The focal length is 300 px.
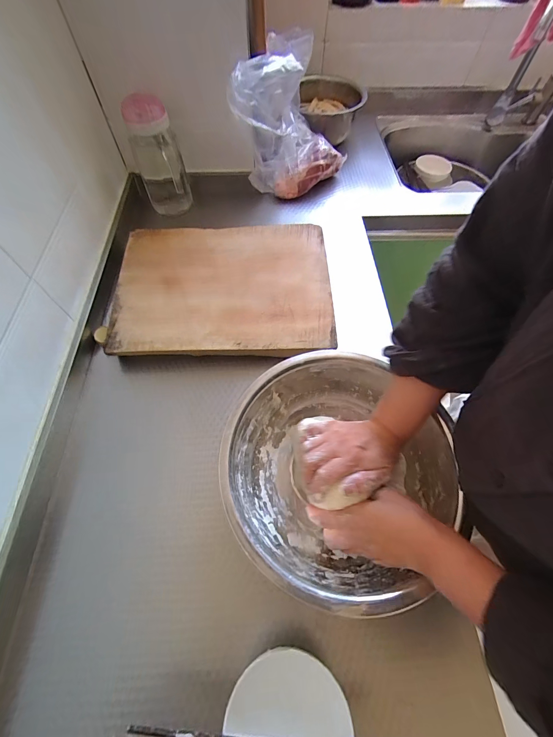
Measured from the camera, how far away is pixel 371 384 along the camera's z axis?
442mm

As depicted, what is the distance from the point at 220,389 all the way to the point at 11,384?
0.278m

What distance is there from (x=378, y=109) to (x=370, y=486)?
1.144 metres

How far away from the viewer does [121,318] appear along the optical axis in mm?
510

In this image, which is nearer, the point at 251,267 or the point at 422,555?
the point at 422,555

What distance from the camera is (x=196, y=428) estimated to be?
469 mm

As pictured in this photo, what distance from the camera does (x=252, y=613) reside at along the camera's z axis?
0.355m

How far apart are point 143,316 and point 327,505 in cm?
41.7

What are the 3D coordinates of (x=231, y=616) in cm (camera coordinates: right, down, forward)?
(-5.3, 29.6, 35.8)

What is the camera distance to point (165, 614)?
14.05 inches

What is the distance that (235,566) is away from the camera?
1.254 feet

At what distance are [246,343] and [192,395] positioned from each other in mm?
125

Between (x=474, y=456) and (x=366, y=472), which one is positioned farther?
(x=366, y=472)

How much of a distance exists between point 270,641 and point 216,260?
0.583 metres

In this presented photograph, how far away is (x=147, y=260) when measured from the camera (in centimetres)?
57.3

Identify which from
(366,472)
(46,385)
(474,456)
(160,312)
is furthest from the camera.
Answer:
(160,312)

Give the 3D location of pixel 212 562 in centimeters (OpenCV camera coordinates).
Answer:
(-8.2, 25.0, 38.6)

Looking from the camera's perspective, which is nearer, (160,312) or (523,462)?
(523,462)

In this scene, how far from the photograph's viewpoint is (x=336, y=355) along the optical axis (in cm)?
42.5

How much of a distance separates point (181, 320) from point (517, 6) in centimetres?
130.6

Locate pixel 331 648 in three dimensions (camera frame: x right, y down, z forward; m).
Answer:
(0.063, 0.318, 0.341)

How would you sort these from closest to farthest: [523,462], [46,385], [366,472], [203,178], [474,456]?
[523,462]
[474,456]
[366,472]
[46,385]
[203,178]

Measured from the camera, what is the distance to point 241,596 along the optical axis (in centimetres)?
36.7
